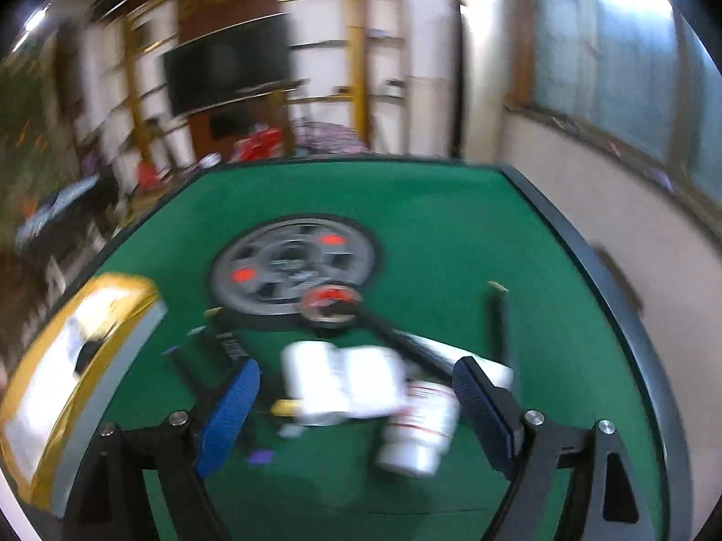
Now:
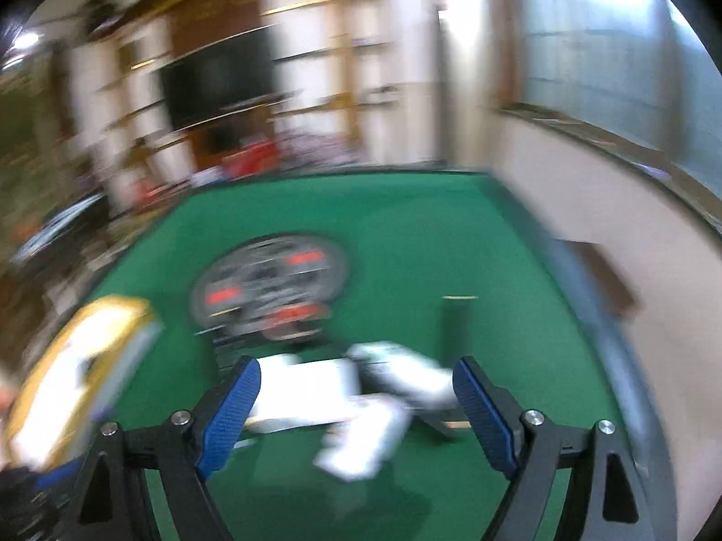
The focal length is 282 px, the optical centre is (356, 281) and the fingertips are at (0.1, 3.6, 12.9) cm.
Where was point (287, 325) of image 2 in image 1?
[318, 308]
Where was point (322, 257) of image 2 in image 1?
[348, 241]
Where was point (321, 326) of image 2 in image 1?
[354, 311]
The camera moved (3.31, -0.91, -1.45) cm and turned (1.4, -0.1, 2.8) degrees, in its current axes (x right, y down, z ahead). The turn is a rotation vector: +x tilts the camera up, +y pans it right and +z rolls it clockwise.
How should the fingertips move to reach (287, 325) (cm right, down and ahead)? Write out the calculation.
Match in image 1: (318, 308)
Lens distortion: small
Corrected for the turn = (318, 308) rotated by (-1.4, 0.1, -2.8) degrees = (320, 317)
Parallax in x = 320 - 287 = 33 px
Pixels from centre = 320 - 356 = -36 px
Depth = (focal length * move right - pixels from centre * move ahead) / parallax = (282 * 3.31 - (-36) * (-1.45)) / 33 = (933.42 - 52.2) / 33 = 881.22 / 33 = 26.7 cm
Right of the camera ≈ -6.7 cm
Down from the camera ≈ 4.3 cm
Offset = (right, down, depth) - fingertips = (-6.7, 4.3, 26.7) - (0.1, 3.6, 12.9) = (-6.8, 0.7, 13.8) cm
Between the fingers? no
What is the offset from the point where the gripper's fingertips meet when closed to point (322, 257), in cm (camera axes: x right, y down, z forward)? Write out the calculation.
Match in image 1: (348, 241)
Lens distortion: small
Corrected for the turn = (348, 241) rotated by (-1.4, 0.1, -2.8) degrees = (347, 248)
Parallax in x = 347 - 322 = 25 px
Pixels from centre = 347 - 356 = -9 px
Depth = (focal length * move right - pixels from centre * move ahead) / parallax = (282 * 3.31 - (-9) * (-1.45)) / 25 = (933.42 - 13.05) / 25 = 920.37 / 25 = 36.8 cm
Right of the camera = (x - centre x) * depth / focal length = (322 - 356) * 36.8 / 282 = -4.4 cm
Down from the camera = (y - centre y) * depth / focal length = (257 - 281) * 36.8 / 282 = -3.1 cm
Offset = (right, down, depth) - fingertips = (-4.4, -3.1, 36.8) - (0.1, 3.6, 12.9) = (-4.5, -6.7, 23.9) cm
Between the fingers? no
